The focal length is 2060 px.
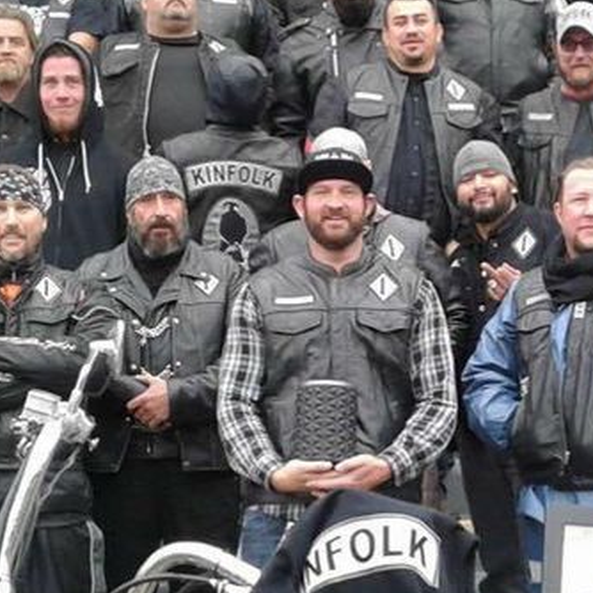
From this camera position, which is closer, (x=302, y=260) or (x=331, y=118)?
(x=302, y=260)

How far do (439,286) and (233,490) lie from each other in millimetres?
895

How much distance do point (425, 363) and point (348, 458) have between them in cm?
38

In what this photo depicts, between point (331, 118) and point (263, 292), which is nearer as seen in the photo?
point (263, 292)

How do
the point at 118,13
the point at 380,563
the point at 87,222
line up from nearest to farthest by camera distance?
the point at 380,563 → the point at 87,222 → the point at 118,13

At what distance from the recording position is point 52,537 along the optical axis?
5860mm

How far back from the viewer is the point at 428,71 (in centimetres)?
742

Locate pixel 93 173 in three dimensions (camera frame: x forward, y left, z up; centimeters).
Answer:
(702, 69, 42)

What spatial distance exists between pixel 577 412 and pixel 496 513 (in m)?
0.87

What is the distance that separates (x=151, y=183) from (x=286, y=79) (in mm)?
1599

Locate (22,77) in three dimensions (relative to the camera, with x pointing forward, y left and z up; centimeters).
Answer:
(740, 98, 78)

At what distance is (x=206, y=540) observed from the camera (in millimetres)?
6298

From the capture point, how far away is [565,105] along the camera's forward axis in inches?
293

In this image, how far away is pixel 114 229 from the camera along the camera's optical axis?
22.9ft

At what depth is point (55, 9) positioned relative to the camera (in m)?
8.45

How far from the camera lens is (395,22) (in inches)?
290

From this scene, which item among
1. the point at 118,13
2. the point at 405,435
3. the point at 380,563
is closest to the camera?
the point at 380,563

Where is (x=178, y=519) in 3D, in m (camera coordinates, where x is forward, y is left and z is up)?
(6.31, 0.36, -0.68)

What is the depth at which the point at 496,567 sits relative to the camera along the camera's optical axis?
257 inches

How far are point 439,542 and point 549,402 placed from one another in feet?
8.44

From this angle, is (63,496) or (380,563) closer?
(380,563)

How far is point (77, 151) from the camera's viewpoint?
7.05m

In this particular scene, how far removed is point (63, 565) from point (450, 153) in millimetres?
2235
